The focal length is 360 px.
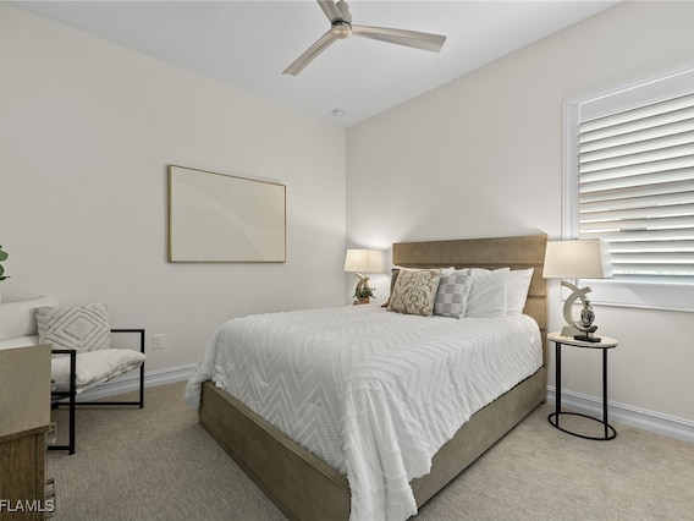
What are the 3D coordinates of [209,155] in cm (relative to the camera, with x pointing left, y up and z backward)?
(135, 104, -359)

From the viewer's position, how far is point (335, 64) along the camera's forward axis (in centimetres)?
328

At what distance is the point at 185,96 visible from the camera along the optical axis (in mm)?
3428

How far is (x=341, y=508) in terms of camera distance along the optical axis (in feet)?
4.23

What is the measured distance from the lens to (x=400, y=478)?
1.27 metres

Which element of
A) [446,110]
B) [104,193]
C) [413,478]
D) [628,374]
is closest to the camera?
[413,478]

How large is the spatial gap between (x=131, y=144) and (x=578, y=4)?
12.0 feet

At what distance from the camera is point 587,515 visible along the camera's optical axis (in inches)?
59.5

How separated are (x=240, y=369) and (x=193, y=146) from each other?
7.85ft

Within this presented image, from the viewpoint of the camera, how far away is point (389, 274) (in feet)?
13.8

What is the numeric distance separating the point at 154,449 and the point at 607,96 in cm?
381

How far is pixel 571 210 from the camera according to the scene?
2.67m

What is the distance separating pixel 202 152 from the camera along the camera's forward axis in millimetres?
3535

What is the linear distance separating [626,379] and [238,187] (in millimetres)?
3715

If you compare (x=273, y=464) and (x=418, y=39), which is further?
(x=418, y=39)

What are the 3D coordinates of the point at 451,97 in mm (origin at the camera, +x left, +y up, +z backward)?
(-1053, 1634, -3520)

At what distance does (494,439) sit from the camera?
2046mm

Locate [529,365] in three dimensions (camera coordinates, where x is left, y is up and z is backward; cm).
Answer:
(-130, -74, -248)

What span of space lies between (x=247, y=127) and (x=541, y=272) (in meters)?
3.21

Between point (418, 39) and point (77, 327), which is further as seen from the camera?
point (77, 327)

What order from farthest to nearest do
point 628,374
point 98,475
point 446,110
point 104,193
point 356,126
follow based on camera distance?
point 356,126, point 446,110, point 104,193, point 628,374, point 98,475

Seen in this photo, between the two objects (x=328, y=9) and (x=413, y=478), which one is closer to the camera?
(x=413, y=478)

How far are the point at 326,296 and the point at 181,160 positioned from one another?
7.31 ft
